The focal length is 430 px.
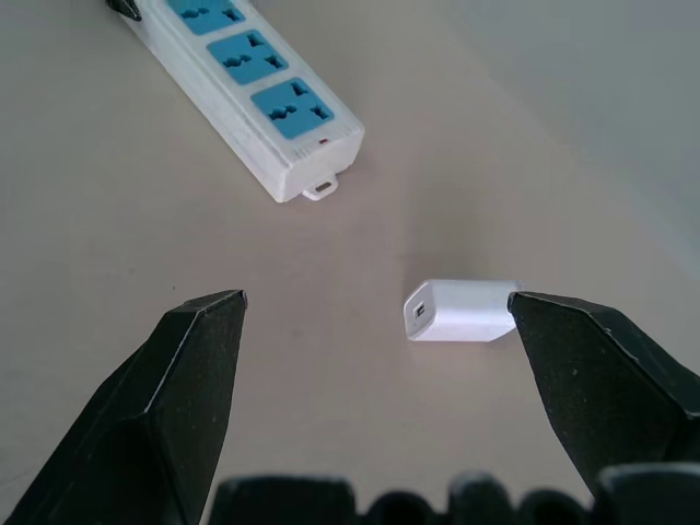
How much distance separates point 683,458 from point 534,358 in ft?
0.12

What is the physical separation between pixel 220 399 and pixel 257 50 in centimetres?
21.4

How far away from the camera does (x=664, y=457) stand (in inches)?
2.37

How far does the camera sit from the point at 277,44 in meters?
0.24

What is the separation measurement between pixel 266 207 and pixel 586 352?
0.20 m

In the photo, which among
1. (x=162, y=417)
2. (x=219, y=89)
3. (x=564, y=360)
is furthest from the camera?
(x=219, y=89)

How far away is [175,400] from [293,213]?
19.8 centimetres

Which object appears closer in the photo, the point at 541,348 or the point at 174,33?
the point at 541,348

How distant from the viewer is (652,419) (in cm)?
6.2

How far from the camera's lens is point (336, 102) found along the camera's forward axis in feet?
0.79

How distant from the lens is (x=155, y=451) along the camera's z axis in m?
0.06

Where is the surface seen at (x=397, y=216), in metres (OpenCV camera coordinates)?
(0.035, -0.030, 0.281)

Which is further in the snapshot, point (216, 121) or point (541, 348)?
point (216, 121)

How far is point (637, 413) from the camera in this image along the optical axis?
64 mm

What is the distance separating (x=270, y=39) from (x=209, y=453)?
0.23 metres

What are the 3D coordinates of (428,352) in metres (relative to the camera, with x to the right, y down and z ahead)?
(0.047, 0.051, 0.242)

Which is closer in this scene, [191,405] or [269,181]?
[191,405]

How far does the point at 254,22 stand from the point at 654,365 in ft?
0.85

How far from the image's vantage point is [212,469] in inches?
3.06

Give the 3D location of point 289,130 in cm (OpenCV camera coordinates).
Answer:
(-2.9, -6.9, 22.5)

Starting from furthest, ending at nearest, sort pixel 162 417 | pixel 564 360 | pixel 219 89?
pixel 219 89, pixel 564 360, pixel 162 417

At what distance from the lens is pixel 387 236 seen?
0.27m

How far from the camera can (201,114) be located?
26.2cm
